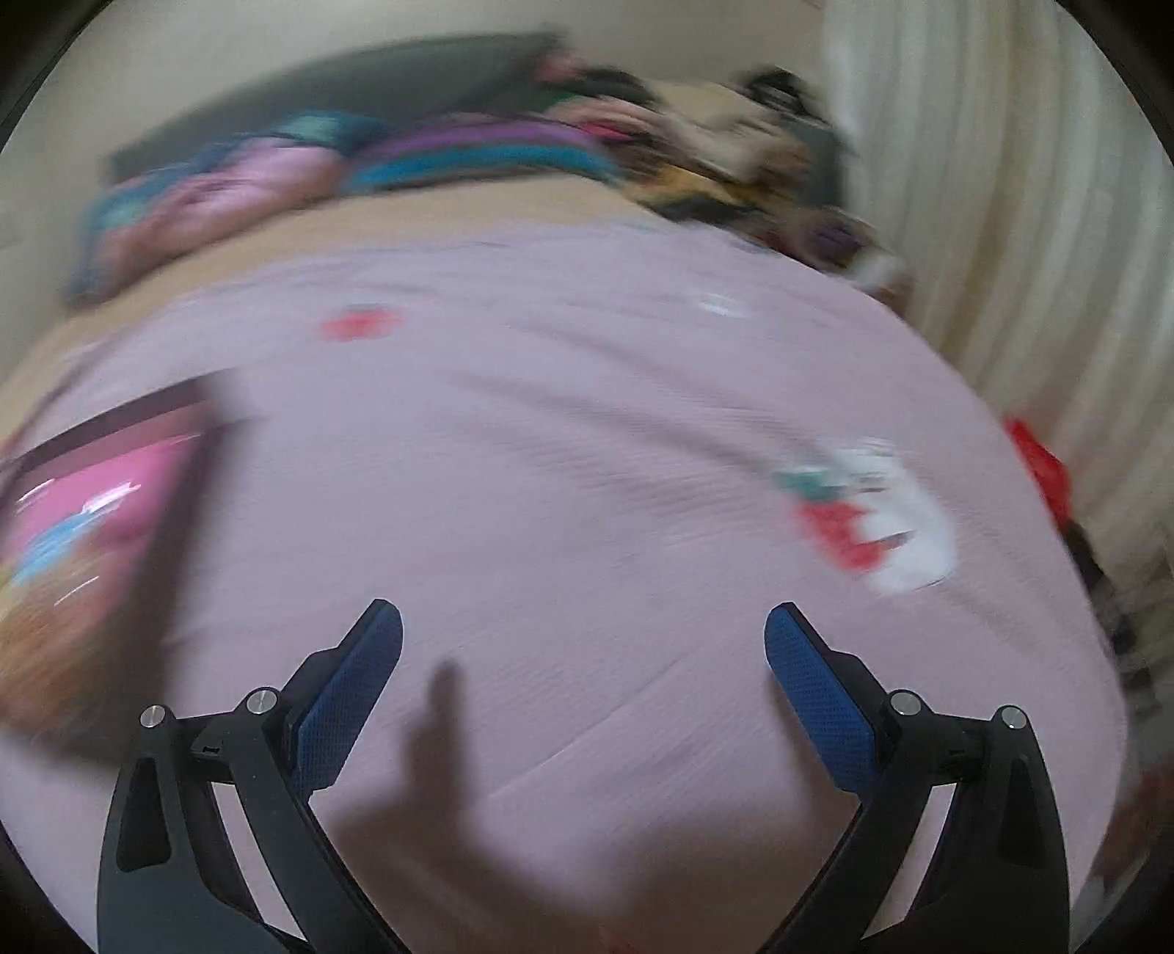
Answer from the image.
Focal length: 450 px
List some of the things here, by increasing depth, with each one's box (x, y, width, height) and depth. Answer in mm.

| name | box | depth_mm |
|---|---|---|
| pink bed sheet | [0, 223, 1126, 731] | 200 |
| pile of clothes | [544, 54, 368, 260] | 1151 |

